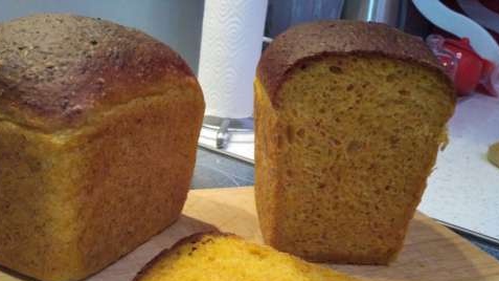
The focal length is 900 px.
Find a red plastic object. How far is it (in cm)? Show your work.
Location: (470, 67)
Endpoints: (453, 39), (491, 94)
Span in pixels = sqrt((491 - 453)**2 + (94 - 39)**2) = 67 px
Real span ~ 6.0 cm
Depth = focal length * real span / span in pixels = 900 * 6.0 / 67 = 80.6 cm
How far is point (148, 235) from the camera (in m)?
0.480
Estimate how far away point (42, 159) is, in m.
0.400
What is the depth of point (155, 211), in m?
0.478
